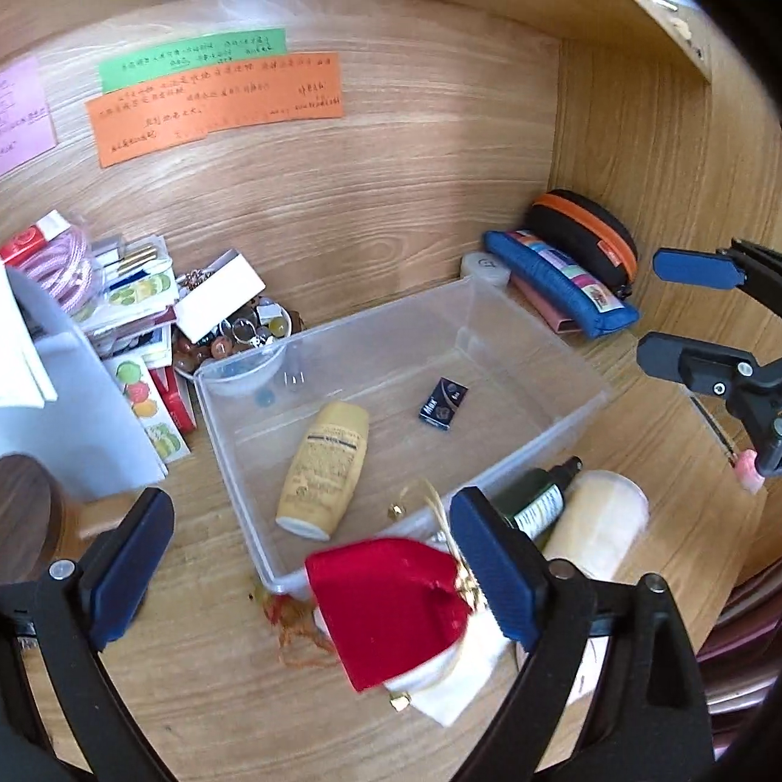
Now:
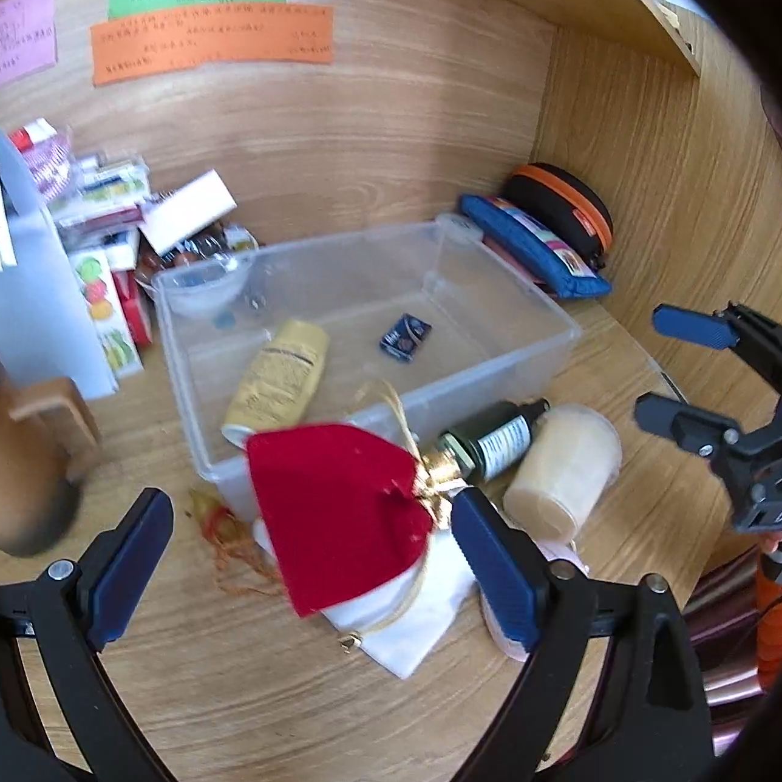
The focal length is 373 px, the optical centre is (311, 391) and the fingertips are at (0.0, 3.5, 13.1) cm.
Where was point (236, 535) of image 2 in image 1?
[297, 617]
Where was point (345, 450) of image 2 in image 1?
[393, 560]
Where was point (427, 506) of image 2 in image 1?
[466, 597]
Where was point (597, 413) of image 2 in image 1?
[625, 477]
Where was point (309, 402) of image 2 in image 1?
[355, 486]
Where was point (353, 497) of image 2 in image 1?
[401, 596]
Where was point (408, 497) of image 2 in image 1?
[450, 592]
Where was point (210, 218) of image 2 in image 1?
[242, 304]
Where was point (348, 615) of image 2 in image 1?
[399, 681]
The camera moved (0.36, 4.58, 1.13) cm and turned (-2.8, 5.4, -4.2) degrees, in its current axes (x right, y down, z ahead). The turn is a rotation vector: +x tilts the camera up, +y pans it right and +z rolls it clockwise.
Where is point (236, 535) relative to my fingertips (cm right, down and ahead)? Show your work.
Match in image 1: (297, 617)
Lens distortion: too large to triangulate
Estimated depth: about 18.2 cm
Right of the camera: about -3.9 cm
Down from the camera: about 7.5 cm
From the fingertips = (right, down, depth) - fingertips = (-3.9, 7.5, 18.2) - (0.0, 3.5, 13.1) = (-3.9, 4.0, 5.1) cm
Between the fingers? no
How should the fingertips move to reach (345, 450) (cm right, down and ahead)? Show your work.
Match in image 1: (393, 560)
Lens distortion: too large to triangulate
Estimated depth: about 14.2 cm
Right of the camera = (x - centre x) * depth / focal length = (345 - 311) * 14.2 / 373 = 1.3 cm
Down from the camera = (y - centre y) * depth / focal length = (450 - 391) * 14.2 / 373 = 2.2 cm
From the fingertips = (right, down, depth) - fingertips = (1.3, 2.2, 14.2) - (0.0, 3.5, 13.1) = (1.3, -1.3, 1.1) cm
Between the fingers? maybe
